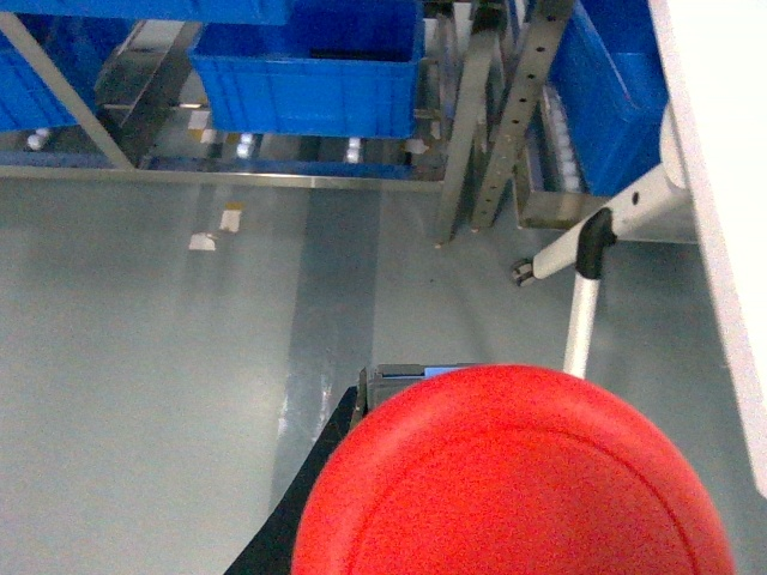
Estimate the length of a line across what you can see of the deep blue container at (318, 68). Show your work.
Physical span ~ 40.8 cm
Edges: (195, 68), (417, 68)
Apparent span = 417 - 195 = 222 px
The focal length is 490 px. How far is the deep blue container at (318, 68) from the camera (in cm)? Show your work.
Depth = focal length * physical span / apparent span = 490 * 40.8 / 222 = 90.1 cm
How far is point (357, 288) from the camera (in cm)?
115.9
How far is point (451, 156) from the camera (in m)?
0.879
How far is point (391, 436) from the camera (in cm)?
8.1
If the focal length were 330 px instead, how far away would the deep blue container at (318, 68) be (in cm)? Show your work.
Depth = focal length * physical span / apparent span = 330 * 40.8 / 222 = 60.6 cm
